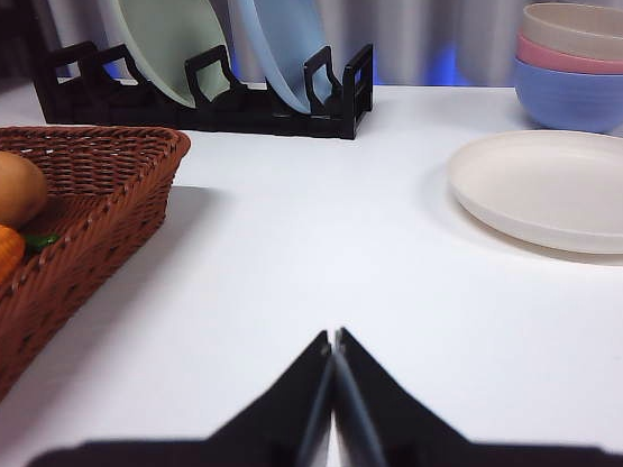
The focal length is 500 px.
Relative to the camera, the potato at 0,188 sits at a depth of 0.35 metres.
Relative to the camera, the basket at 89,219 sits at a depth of 0.29 metres.
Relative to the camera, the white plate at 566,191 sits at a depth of 0.42 metres.
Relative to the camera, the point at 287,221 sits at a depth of 0.41 metres.
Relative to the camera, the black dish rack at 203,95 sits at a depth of 0.60 metres.
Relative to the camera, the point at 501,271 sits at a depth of 0.33 metres.
